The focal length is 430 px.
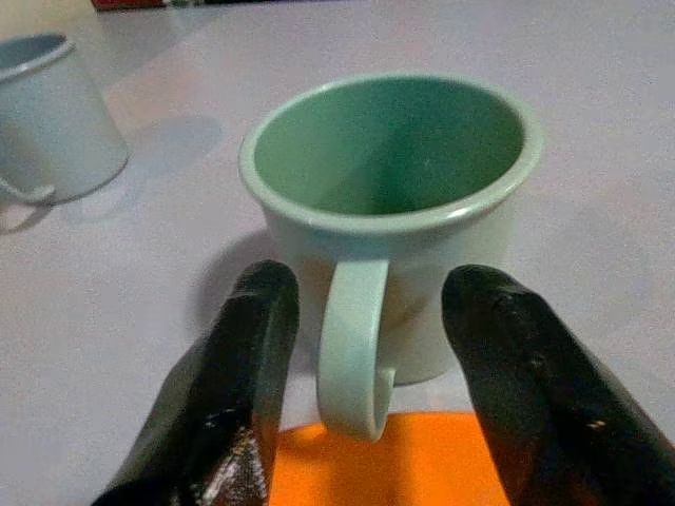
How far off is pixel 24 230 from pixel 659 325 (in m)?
0.314

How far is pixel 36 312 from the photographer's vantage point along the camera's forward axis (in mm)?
197

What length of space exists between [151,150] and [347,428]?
0.265m

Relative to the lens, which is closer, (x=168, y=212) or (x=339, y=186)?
(x=339, y=186)

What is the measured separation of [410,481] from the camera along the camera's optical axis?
0.112 meters

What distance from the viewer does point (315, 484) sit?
114 millimetres

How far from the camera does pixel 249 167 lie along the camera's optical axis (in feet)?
0.394

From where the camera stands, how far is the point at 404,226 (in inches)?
3.80

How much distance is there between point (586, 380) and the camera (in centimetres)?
6.2

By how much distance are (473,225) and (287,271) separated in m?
0.046

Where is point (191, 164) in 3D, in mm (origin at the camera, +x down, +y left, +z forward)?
(-55, 95, 273)

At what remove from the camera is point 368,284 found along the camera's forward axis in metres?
0.099

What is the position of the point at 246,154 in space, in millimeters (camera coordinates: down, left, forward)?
(-28, 27, 124)

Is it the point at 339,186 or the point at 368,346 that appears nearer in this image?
the point at 368,346

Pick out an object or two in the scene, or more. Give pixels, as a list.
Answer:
- green mug (391,212)

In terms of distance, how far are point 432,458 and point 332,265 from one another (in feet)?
0.195

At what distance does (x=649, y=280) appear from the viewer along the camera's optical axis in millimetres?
163

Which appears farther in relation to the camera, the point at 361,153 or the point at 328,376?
the point at 361,153
